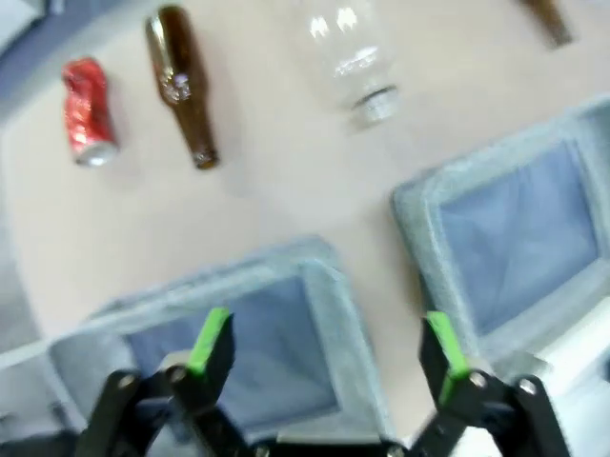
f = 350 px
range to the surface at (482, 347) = 32.7 cm.
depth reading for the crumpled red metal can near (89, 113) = 31.0 cm.
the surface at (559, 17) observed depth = 29.7 cm.
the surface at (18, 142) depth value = 36.6 cm.
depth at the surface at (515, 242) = 32.9 cm.
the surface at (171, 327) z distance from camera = 33.9 cm.
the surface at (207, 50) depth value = 34.9 cm.
